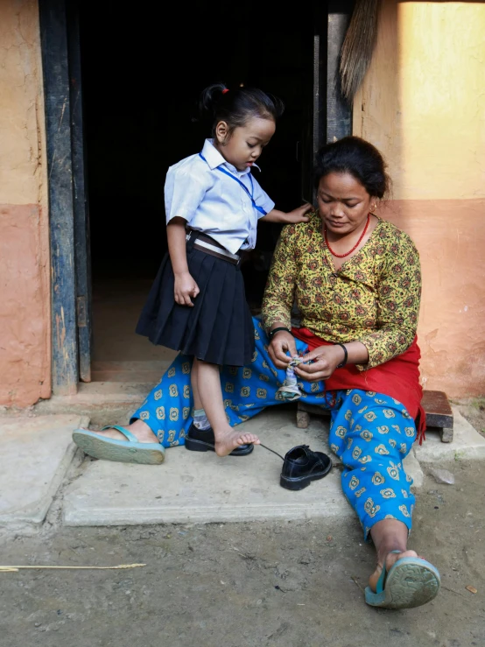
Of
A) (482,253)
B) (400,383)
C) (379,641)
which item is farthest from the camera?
(482,253)

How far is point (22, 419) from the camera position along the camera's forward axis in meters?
3.14

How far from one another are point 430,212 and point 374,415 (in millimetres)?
1105

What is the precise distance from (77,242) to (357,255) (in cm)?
134

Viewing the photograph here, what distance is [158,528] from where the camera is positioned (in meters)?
2.42

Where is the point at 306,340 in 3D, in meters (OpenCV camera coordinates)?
(0.27, 0.07, 2.89)

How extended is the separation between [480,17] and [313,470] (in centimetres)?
209

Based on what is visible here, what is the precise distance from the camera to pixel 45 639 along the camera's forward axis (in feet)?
6.16

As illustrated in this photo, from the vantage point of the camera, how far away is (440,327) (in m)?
3.29

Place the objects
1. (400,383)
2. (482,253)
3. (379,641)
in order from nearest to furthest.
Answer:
(379,641) < (400,383) < (482,253)

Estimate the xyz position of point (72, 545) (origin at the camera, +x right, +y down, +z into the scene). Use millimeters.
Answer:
(-571, 743, 2320)

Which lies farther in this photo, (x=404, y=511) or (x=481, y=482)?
(x=481, y=482)

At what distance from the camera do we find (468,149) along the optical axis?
3.12 metres

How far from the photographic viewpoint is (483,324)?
331 cm

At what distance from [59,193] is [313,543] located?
187 cm

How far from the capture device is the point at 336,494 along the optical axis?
2.53 m

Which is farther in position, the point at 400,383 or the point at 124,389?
the point at 124,389

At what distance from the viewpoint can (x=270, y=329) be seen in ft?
9.27

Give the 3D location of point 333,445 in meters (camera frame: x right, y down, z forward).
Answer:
(0.36, 0.48, 2.75)

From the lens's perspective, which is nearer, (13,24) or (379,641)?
(379,641)

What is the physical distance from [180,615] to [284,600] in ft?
1.02

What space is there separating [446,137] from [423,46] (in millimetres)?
406

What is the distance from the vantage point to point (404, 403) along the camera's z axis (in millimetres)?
2664
